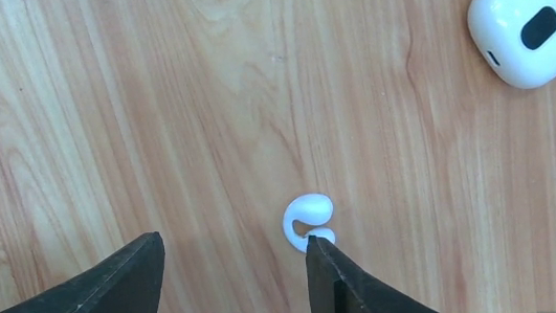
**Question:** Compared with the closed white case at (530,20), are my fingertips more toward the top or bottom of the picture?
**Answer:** bottom

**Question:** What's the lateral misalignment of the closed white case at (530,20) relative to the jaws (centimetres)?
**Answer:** 12.4 to the right

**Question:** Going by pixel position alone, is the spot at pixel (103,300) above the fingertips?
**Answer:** no

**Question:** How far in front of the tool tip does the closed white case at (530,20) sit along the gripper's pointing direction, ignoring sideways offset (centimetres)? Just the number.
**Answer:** 9.6

